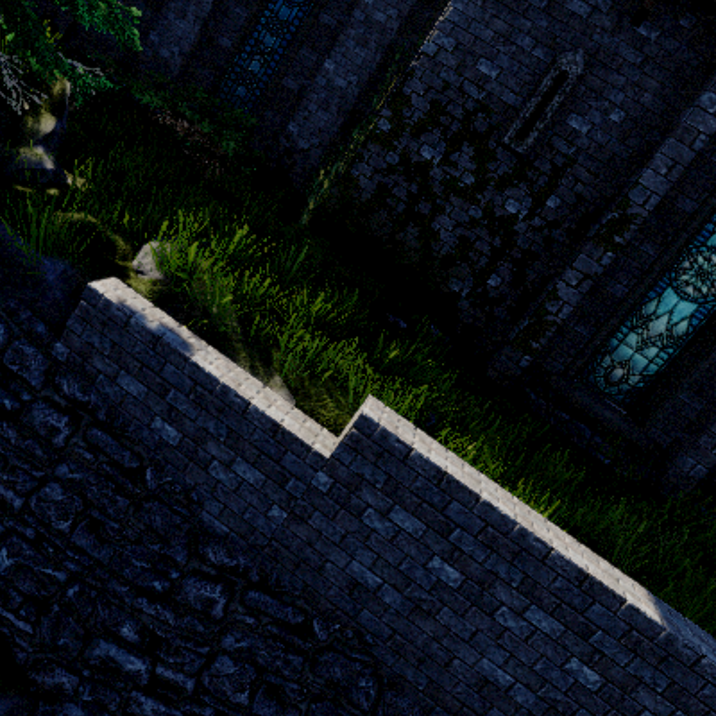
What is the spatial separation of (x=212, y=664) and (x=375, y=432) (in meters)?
3.06

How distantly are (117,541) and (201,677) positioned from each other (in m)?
1.65

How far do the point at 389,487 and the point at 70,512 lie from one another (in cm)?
342

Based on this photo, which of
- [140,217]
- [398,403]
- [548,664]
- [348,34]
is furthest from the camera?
[348,34]

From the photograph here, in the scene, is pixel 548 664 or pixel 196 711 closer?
pixel 548 664

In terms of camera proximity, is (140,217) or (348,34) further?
(348,34)

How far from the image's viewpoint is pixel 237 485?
19.4ft

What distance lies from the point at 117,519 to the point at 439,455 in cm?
345

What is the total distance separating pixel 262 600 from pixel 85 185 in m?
5.80

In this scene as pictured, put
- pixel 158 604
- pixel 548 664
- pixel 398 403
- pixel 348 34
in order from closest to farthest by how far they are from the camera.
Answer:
1. pixel 548 664
2. pixel 158 604
3. pixel 398 403
4. pixel 348 34

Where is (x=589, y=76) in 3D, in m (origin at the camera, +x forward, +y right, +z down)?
(8.44, 3.42, -4.22)

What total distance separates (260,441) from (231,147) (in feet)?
18.5

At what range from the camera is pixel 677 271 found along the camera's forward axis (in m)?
9.02

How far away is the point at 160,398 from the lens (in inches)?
228

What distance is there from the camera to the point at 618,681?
18.8ft

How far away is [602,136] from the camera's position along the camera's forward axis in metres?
8.64

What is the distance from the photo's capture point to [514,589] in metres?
5.68

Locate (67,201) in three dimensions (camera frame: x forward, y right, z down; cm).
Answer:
(727, -396, -213)

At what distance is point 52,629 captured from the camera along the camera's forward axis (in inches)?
247

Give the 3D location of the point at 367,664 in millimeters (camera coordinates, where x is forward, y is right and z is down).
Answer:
(6161, 59, 3045)

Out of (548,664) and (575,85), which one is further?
(575,85)

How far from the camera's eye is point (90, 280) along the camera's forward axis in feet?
20.2

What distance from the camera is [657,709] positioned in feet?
18.9
